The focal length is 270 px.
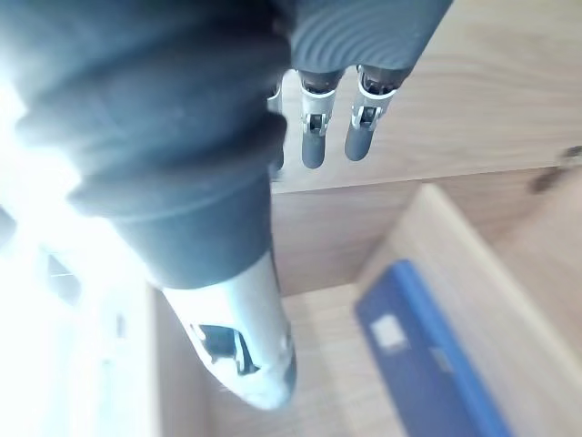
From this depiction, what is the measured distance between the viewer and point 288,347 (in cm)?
8.8

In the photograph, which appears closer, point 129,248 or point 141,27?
point 141,27

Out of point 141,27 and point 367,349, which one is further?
point 367,349

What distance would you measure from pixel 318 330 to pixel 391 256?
0.689 ft

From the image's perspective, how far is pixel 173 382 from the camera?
0.273m

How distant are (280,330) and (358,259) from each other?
45.8 centimetres

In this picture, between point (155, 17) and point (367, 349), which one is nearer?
point (155, 17)

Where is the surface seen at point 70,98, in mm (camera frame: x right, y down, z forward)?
(-33, -20, 42)

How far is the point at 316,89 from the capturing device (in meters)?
0.122

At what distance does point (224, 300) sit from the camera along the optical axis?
6.5cm

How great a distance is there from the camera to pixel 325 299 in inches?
22.93

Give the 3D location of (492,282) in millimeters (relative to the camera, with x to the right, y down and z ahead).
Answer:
(232, 58, 304)

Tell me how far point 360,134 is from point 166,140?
0.128 m

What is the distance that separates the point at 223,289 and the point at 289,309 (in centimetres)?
53.0

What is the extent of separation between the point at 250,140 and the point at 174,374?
0.297 metres

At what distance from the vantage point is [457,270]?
34.4cm

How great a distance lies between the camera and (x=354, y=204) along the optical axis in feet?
1.326

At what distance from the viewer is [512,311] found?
0.944 ft

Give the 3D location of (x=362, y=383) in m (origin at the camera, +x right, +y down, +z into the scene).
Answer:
(0.143, 0.277, 0.497)

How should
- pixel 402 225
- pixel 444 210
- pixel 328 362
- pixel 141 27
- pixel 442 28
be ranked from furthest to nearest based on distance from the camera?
pixel 328 362 > pixel 402 225 > pixel 444 210 > pixel 442 28 > pixel 141 27

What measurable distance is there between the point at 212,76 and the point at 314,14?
0.027m

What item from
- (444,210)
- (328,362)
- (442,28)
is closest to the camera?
(442,28)

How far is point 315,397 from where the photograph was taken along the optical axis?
1.583ft
